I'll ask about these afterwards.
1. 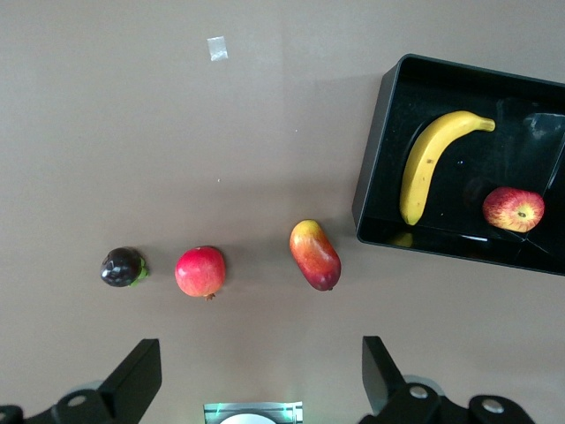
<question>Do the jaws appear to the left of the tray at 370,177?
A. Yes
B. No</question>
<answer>A.</answer>
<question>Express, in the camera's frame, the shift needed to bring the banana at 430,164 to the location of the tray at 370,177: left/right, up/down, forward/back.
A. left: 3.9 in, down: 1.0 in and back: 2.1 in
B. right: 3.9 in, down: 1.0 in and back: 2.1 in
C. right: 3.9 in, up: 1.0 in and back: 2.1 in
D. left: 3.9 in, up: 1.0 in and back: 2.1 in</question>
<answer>A.</answer>
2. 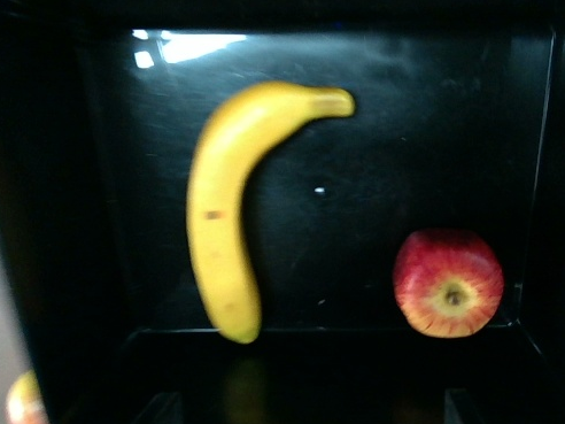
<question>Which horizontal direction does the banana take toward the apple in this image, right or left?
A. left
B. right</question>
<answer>B.</answer>
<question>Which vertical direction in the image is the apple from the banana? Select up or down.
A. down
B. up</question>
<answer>A.</answer>
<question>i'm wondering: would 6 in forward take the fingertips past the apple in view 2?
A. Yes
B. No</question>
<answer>A.</answer>
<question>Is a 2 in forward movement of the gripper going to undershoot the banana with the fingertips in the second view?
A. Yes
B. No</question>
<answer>A.</answer>
